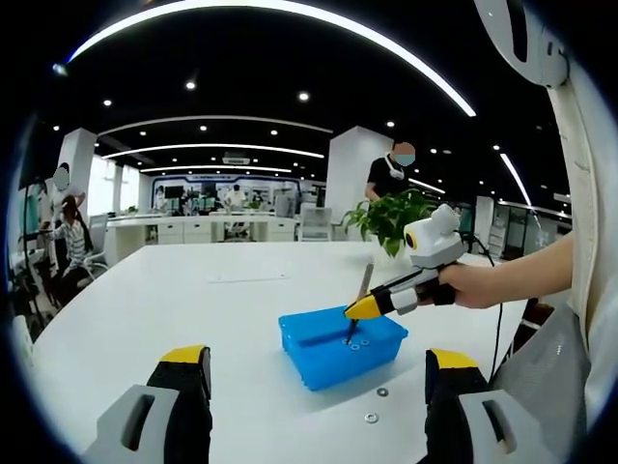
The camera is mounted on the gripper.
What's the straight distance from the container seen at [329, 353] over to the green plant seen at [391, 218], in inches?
Around 21.7 inches, point to point.
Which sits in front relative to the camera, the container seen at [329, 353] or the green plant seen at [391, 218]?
The container is closer to the camera.
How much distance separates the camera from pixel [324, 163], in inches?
About 202.8 inches.
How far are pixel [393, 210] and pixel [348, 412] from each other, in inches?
About 26.6 inches.
